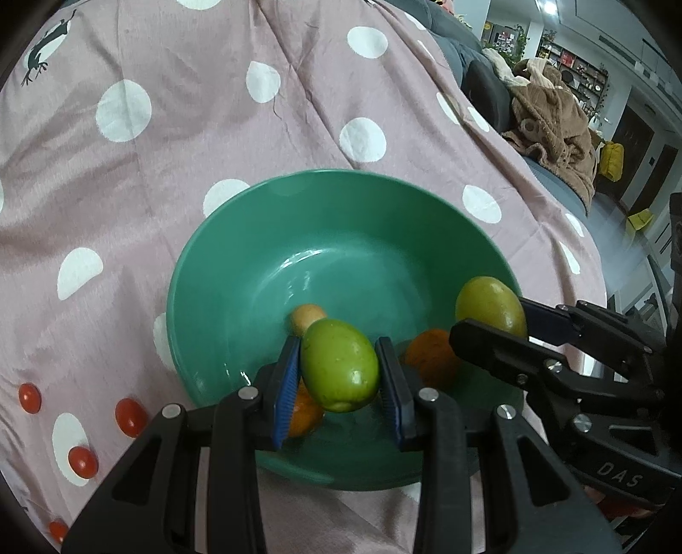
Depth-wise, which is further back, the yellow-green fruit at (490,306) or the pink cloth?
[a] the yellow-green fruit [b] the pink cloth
[b] the pink cloth
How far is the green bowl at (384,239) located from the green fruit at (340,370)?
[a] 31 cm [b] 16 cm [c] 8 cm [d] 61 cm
[b] 16 cm
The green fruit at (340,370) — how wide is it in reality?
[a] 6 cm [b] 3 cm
[b] 3 cm
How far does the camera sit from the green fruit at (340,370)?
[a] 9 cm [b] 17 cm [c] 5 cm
[a] 9 cm
